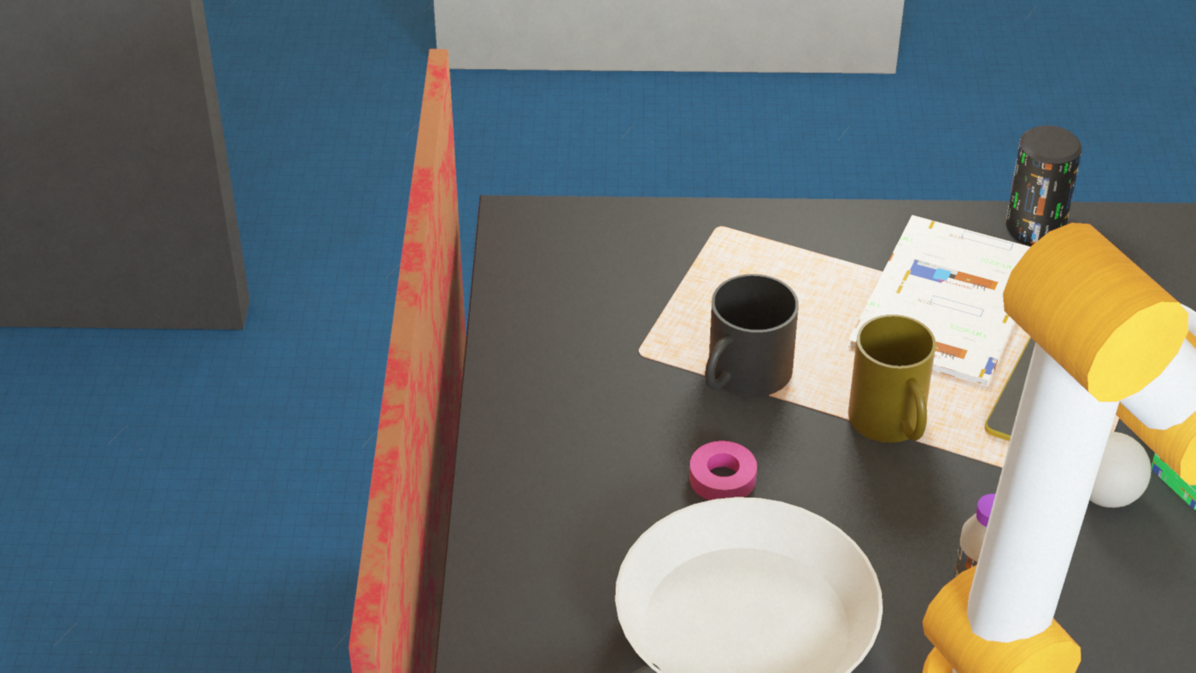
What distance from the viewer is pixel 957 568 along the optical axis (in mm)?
1875

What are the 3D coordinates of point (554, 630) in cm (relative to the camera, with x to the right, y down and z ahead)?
(-4.0, 26.9, 187.9)

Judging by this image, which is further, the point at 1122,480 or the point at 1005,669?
the point at 1122,480

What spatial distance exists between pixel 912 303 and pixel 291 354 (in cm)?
115.8

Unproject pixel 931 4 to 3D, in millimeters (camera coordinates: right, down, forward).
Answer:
(600, -597, 3698)

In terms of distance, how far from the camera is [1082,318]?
1465 mm

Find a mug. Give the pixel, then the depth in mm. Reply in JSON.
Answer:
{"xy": [751, 350], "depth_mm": 2052}

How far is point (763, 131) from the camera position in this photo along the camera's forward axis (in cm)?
342.6

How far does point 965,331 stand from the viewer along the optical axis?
215.5 cm

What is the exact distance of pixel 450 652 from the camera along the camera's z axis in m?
1.861

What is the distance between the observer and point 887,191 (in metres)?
3.309

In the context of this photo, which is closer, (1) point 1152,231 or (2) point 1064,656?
(2) point 1064,656

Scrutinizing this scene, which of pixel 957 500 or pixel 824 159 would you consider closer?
pixel 957 500

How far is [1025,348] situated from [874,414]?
21.3 cm

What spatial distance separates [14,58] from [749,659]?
4.707 feet

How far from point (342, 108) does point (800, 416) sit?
1603mm

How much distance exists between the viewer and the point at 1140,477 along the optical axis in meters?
1.944

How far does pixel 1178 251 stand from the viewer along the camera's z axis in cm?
226.4
